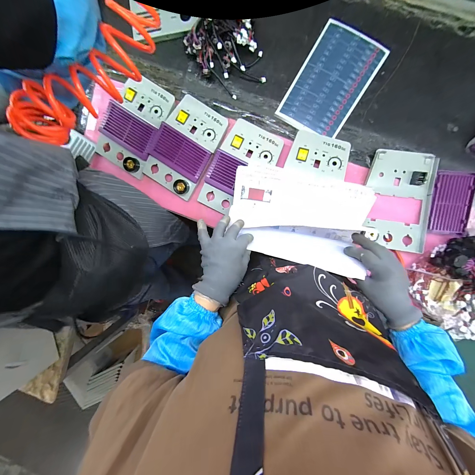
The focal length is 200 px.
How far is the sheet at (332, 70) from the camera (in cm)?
49.3
